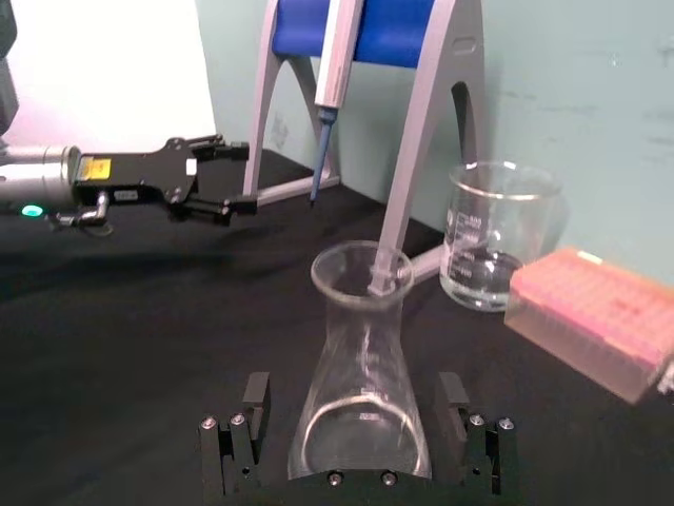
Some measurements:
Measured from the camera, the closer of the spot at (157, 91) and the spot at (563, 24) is the spot at (563, 24).
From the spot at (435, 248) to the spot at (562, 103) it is 19.8 centimetres.
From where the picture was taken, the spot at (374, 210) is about 58.9 centimetres away.
